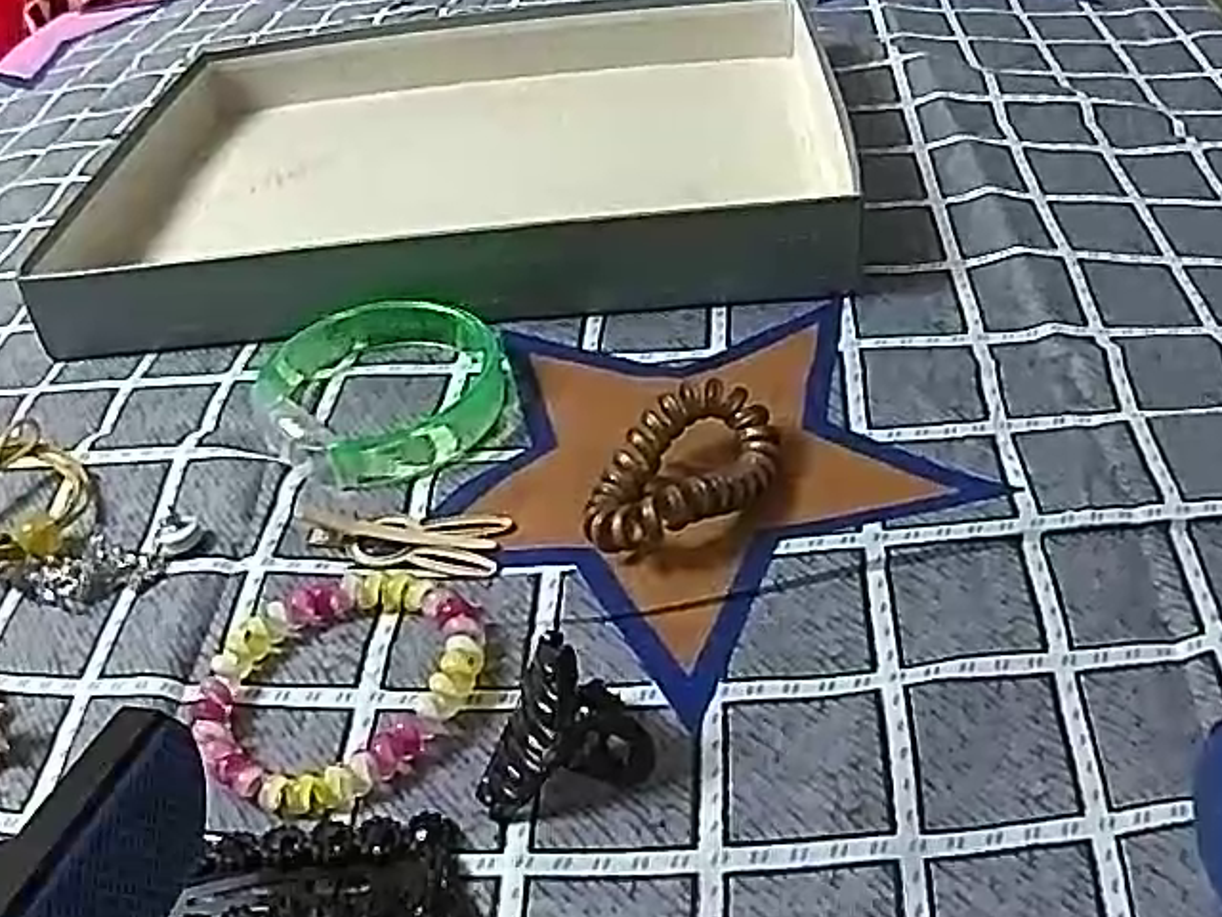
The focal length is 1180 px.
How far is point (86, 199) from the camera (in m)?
0.41
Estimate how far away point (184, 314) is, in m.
0.36
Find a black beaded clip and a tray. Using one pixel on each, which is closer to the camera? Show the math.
Black beaded clip: at (571, 723), depth ~ 22.6 cm
Tray: at (592, 153), depth ~ 46.0 cm
Comparison: 22.6 < 46.0
Closer to the camera: black beaded clip
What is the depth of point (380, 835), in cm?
22.1
